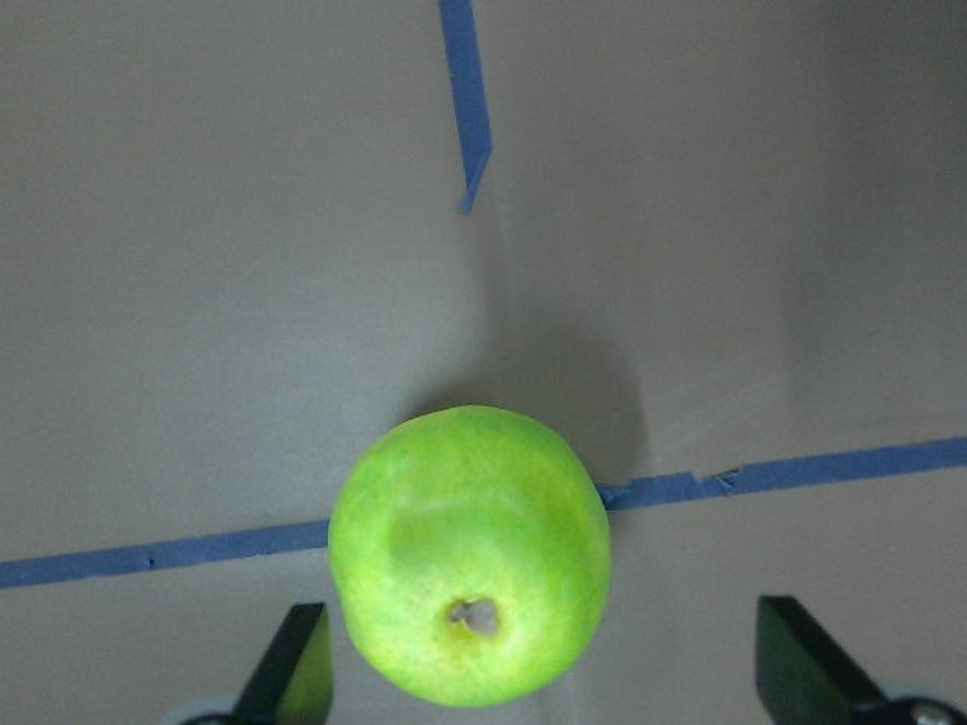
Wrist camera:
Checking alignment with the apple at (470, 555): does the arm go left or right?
left
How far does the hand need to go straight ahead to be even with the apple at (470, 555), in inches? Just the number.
0.4
